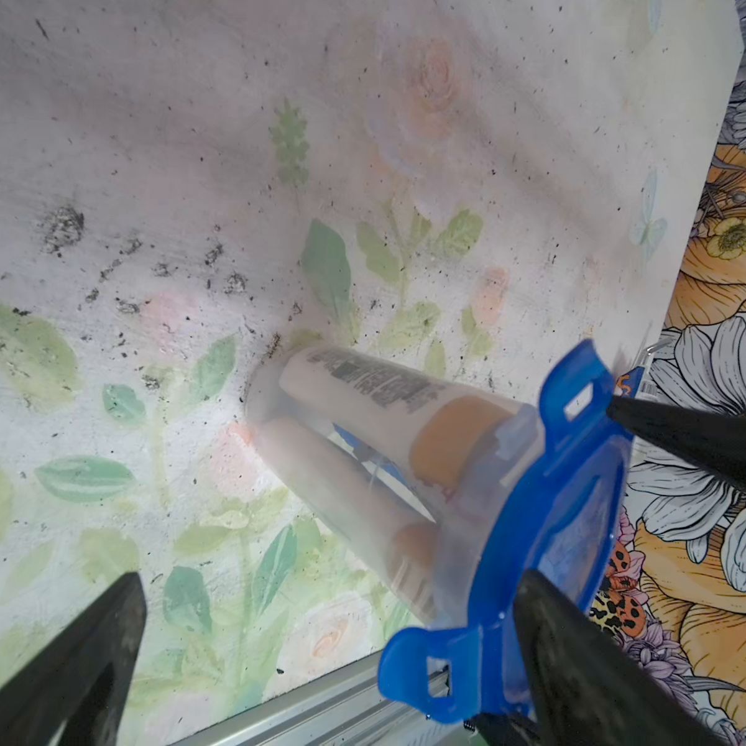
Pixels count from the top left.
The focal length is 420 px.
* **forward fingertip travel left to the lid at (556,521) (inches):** 1
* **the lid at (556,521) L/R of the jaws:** right
